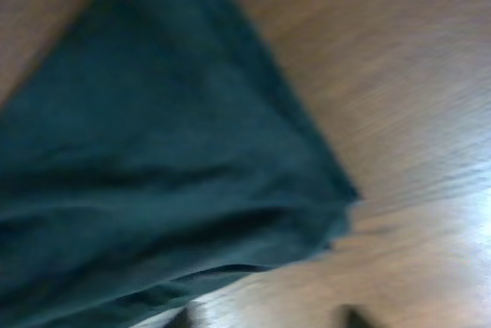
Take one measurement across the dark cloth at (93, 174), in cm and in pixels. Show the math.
Actual span ~ 20.3 cm
Edge pixels: (45, 59), (152, 314)
Span in the image = sqrt((152 - 45)**2 + (314 - 59)**2) = 277 px
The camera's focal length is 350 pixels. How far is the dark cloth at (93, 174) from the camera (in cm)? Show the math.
Depth = focal length * actual span / span in the image = 350 * 20.3 / 277 = 25.6 cm
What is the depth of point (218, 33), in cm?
18.6
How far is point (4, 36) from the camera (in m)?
0.21
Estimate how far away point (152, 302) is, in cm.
28.4
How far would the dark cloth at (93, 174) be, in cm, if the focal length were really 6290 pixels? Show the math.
Depth = focal length * actual span / span in the image = 6290 * 20.3 / 277 = 461.0 cm
